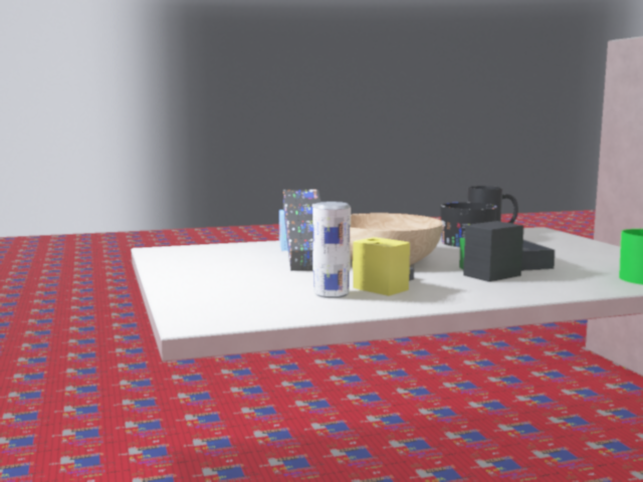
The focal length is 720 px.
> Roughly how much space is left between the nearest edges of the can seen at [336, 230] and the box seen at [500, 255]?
22 centimetres
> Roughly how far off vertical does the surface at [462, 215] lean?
2°
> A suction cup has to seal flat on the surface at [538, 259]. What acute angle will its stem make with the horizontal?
0°
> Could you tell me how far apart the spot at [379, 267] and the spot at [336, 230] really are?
9 centimetres
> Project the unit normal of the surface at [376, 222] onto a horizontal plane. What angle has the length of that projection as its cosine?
7°
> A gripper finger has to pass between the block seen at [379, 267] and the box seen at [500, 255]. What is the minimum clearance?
14 centimetres
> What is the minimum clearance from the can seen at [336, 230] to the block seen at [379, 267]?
2 centimetres
